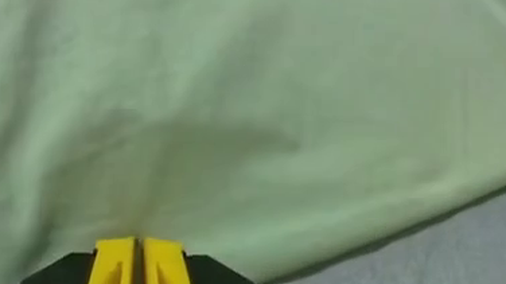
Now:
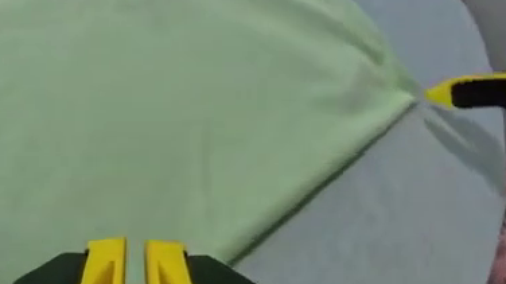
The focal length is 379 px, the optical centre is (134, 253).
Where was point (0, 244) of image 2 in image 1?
[291, 85]
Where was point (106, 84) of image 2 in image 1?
out of view
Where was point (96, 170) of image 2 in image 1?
[383, 64]
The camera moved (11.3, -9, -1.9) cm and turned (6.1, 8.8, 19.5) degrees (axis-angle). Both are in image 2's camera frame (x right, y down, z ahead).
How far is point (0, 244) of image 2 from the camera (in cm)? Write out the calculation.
Match in image 1: (291, 85)
Lens distortion: too large to triangulate
Estimated depth ≈ 23.8 cm
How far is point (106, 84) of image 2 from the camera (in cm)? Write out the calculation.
Match in image 1: out of view, so can't triangulate
Estimated depth ≈ 27.4 cm
